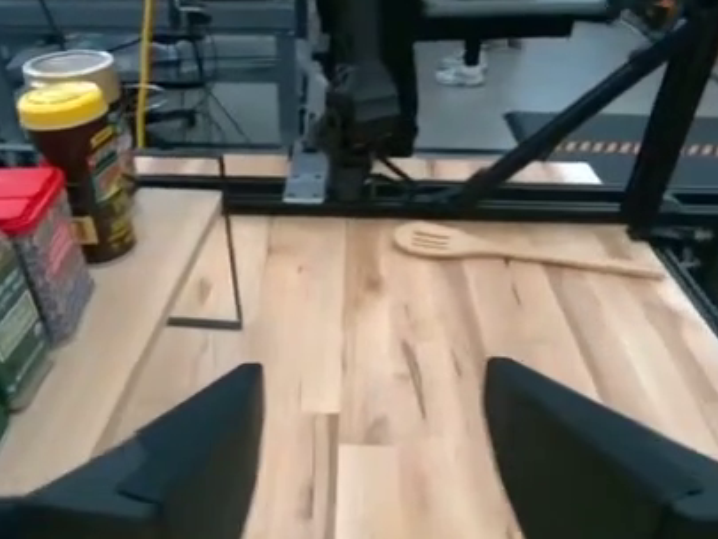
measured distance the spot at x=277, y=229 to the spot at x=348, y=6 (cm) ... 26.2
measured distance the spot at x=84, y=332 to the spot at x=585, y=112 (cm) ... 64.2
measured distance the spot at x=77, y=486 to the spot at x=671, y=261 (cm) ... 76.6
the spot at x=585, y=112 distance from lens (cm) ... 73.6
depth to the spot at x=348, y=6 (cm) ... 61.2
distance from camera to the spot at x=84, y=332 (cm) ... 34.3
